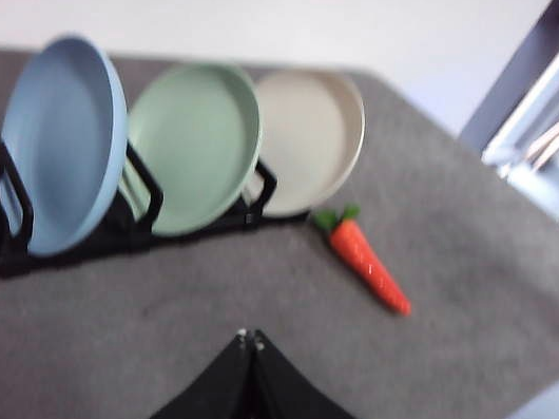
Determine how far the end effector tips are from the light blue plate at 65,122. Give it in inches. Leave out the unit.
15.3

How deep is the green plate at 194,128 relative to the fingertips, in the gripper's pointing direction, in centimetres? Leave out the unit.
43.6

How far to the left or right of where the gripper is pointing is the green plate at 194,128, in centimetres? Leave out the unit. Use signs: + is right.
-6.3

